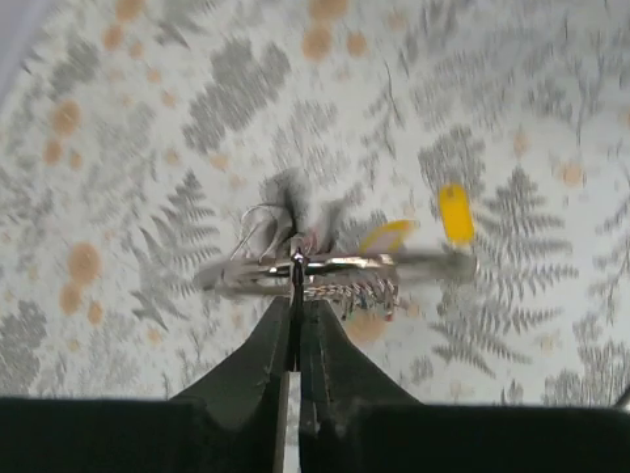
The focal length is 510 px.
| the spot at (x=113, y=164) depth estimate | 541 mm. |
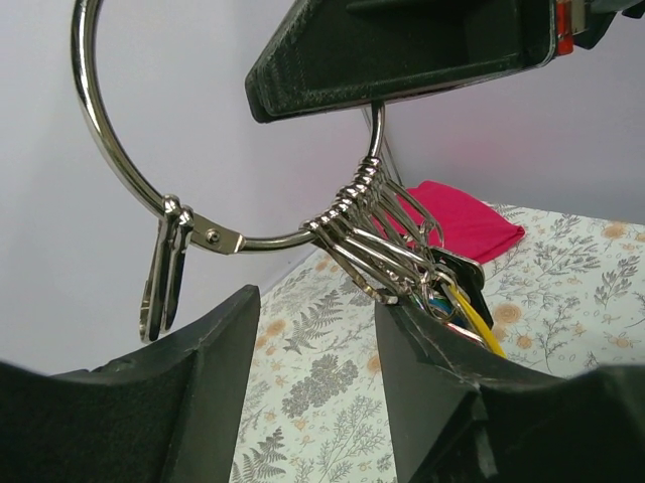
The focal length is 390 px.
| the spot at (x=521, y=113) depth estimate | 681 mm. |
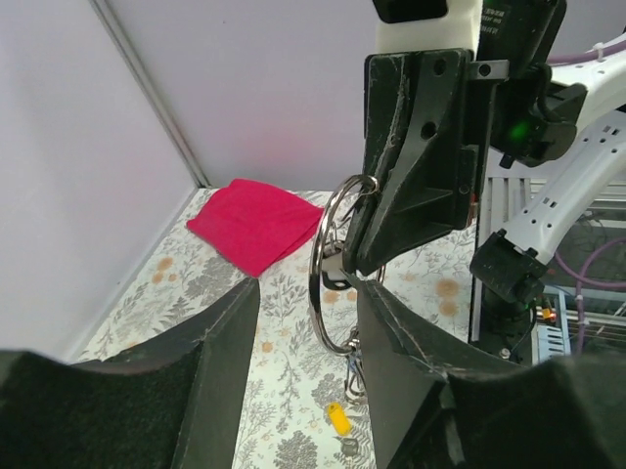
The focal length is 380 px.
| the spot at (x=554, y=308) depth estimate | 584 mm. |
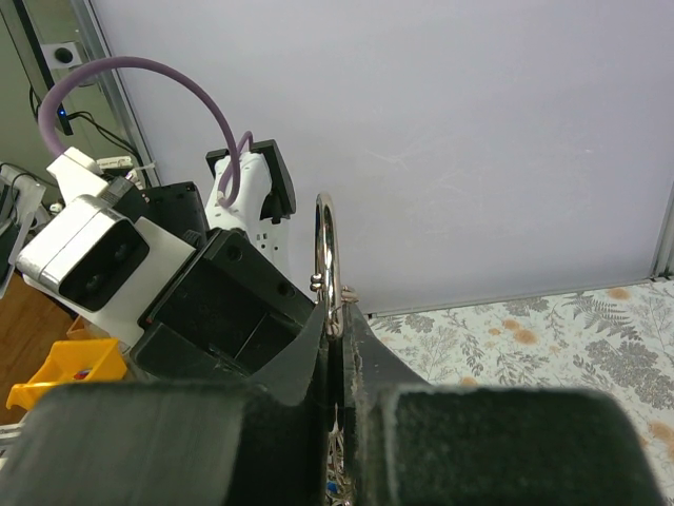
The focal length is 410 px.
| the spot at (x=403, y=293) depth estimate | 934 mm. |
